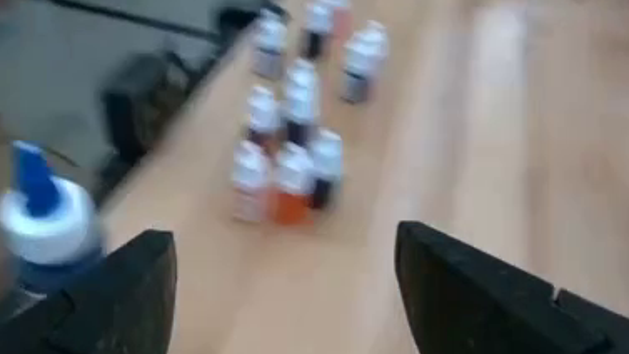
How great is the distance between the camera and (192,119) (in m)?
0.36

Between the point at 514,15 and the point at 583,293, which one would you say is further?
the point at 514,15

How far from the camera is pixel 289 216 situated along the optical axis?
30.1cm

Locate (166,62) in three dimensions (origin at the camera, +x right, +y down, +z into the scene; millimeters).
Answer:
(-91, -70, 321)

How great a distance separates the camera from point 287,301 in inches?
10.59

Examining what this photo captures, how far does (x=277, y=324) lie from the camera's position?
259 mm

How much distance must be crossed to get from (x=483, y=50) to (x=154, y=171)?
0.975ft

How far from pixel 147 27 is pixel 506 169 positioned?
1.86 metres

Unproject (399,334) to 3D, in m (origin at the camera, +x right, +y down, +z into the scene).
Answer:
(0.038, 0.073, 0.264)

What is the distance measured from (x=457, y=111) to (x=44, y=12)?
2059 millimetres

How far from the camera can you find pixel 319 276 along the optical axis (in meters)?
0.28

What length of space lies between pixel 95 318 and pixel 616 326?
63 millimetres

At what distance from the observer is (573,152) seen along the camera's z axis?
383mm

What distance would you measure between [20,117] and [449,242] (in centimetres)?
168.6

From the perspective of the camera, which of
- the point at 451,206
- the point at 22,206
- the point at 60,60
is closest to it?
the point at 22,206

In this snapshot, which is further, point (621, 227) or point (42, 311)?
point (621, 227)

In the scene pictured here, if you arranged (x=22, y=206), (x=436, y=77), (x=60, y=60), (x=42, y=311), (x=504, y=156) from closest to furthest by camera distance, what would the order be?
(x=42, y=311) < (x=22, y=206) < (x=504, y=156) < (x=436, y=77) < (x=60, y=60)

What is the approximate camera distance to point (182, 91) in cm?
38.6

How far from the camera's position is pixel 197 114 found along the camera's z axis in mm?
368

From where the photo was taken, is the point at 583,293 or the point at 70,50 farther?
the point at 70,50

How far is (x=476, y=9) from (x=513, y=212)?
269 mm

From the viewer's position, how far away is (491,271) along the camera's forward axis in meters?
0.09

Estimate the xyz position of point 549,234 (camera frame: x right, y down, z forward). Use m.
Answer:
(0.128, 0.031, 0.324)
